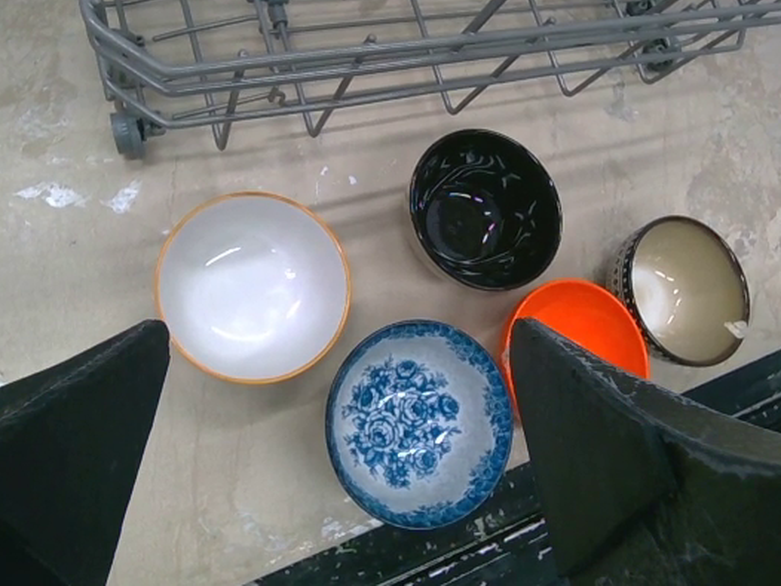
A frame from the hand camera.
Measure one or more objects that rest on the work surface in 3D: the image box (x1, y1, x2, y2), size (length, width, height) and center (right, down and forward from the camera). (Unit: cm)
black bowl: [408, 129, 563, 291]; [11.0, 9.3, 6.0]; [6.0, -5.7, 41.6] cm

